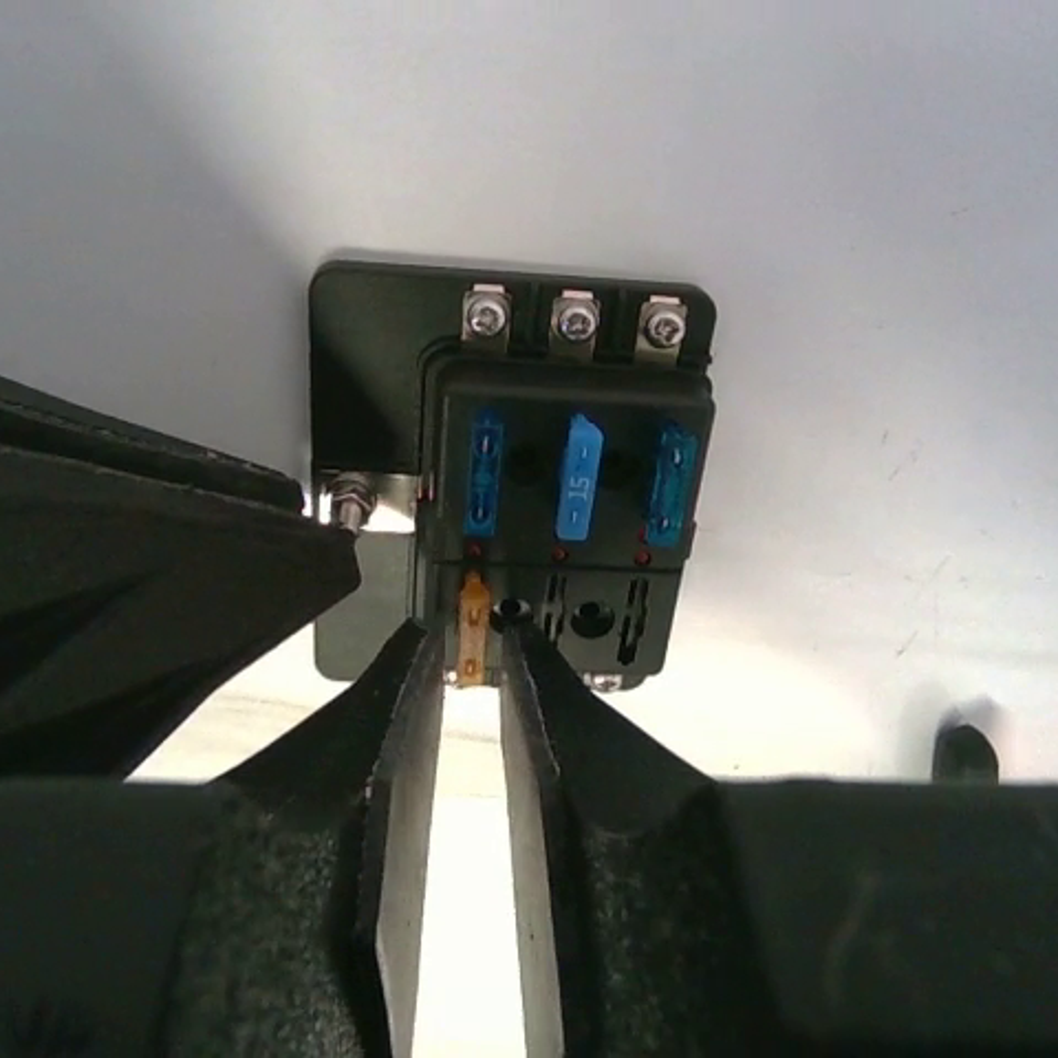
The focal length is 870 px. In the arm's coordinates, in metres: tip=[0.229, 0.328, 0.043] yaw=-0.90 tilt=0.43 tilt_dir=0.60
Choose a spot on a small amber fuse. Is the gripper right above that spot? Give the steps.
Small amber fuse: pixel (472, 622)
Where the gripper would land: (454, 627)
Gap right in the image: about 0.003 m
Gap up in the image: about 0.000 m
Image right, in the arm's axes = (cos(yaw), sin(yaw)) = (cos(-0.90), sin(-0.90)) = (0.622, -0.783)
Image up, in the arm's axes = (-sin(yaw), cos(yaw)) = (0.783, 0.622)
Move = gap right * image right + gap up * image up = 0.003 * (0.622, -0.783) + 0.000 * (0.783, 0.622) = (0.002, -0.002) m
Goal = tip + move = (0.229, 0.328) + (0.002, -0.002) = (0.231, 0.326) m
Length of the move = sqrt(0.002^2 + (-0.002)^2) = 0.003 m
Lined up (within 0.02 m)? 0.003 < 0.02, so yes
